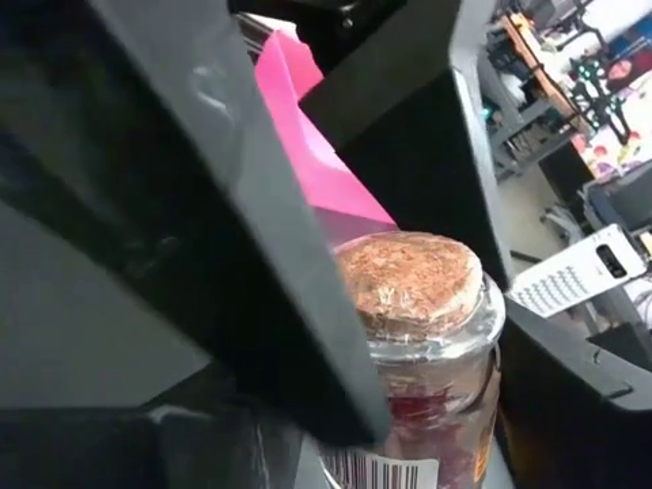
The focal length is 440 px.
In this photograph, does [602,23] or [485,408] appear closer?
[485,408]

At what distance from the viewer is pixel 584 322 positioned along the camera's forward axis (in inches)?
116.15

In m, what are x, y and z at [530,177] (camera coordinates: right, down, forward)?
(2.080, -0.685, 4.333)

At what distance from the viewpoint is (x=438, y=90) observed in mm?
102

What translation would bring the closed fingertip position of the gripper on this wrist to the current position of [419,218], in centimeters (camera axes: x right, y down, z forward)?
(0.4, -2.5, 0.5)

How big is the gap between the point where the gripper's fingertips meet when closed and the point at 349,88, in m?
0.063

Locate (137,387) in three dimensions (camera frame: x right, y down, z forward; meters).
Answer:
(-0.110, 0.084, 0.269)

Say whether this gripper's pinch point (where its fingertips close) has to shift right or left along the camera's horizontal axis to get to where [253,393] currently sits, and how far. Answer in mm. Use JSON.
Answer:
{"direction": "left", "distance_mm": 30}

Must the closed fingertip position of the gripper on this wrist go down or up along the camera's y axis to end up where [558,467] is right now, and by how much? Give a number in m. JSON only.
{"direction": "down", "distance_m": 0.018}

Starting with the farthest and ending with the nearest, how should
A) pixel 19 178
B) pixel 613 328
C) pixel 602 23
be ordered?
pixel 602 23 → pixel 613 328 → pixel 19 178

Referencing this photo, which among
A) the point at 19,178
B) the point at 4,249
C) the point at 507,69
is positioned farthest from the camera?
the point at 507,69

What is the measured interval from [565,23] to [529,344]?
4.404 metres

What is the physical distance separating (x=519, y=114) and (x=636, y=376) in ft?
11.493

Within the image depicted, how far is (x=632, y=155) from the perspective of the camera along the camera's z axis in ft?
13.676

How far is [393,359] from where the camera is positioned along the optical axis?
7.5cm

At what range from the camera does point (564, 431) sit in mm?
66

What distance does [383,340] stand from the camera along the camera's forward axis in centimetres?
7.7

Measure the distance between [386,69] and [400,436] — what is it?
85 millimetres

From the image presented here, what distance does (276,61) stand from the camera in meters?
0.454

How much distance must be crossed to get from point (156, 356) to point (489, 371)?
0.819 ft

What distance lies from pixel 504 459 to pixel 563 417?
0.466 metres

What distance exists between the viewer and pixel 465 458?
86mm

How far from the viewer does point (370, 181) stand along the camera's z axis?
0.392 feet

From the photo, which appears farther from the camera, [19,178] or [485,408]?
[485,408]

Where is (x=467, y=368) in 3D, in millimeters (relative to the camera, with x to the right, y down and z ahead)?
(25, 22, 77)

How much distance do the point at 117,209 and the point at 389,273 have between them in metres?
0.048
